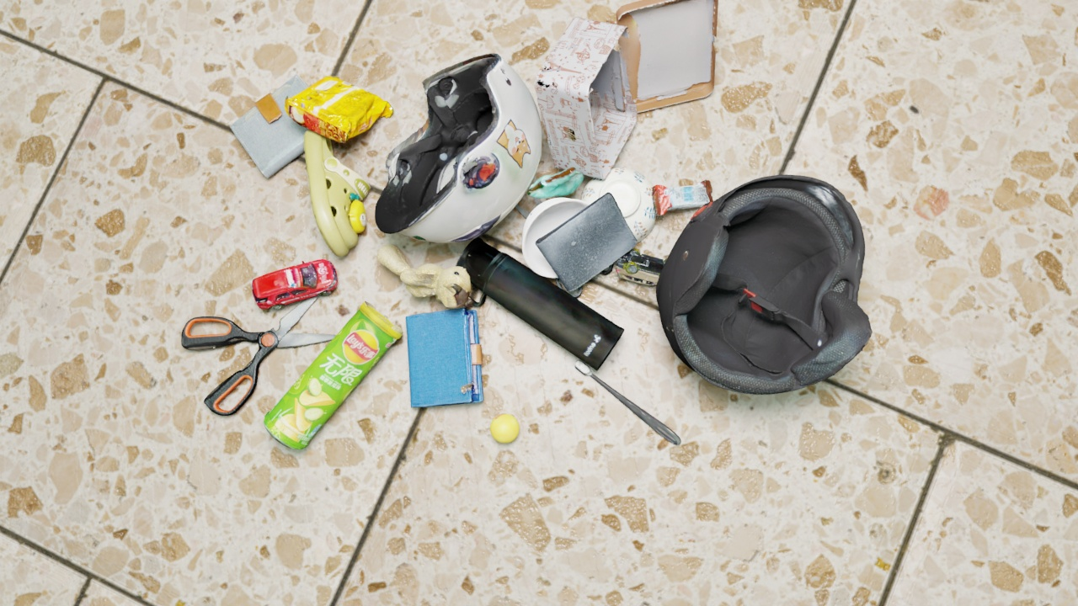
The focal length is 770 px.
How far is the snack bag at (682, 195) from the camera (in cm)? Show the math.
Opposite edges: (653, 201), (712, 191)
Actual size across the view ~ 8.3 cm
Size in the image = sqrt((712 - 653)**2 + (201 - 191)**2) = 60 px
Depth = focal length * actual size / size in the image = 770 * 8.3 / 60 = 106.5 cm
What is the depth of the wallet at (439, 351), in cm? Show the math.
Opposite edges: (444, 310), (444, 405)
Actual size across the view ~ 13.3 cm
Size in the image = 405 - 310 = 95 px
Depth = focal length * actual size / size in the image = 770 * 13.3 / 95 = 107.8 cm
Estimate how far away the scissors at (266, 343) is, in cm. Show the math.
Opposite edges: (186, 349), (316, 297)
Actual size across the view ~ 20.0 cm
Size in the image = sqrt((316 - 186)**2 + (349 - 297)**2) = 140 px
Depth = focal length * actual size / size in the image = 770 * 20.0 / 140 = 110.0 cm
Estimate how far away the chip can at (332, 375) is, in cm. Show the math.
Opposite edges: (384, 316), (277, 440)
Actual size across the view ~ 22.7 cm
Size in the image = sqrt((384 - 277)**2 + (440 - 316)**2) = 164 px
Depth = focal length * actual size / size in the image = 770 * 22.7 / 164 = 106.6 cm
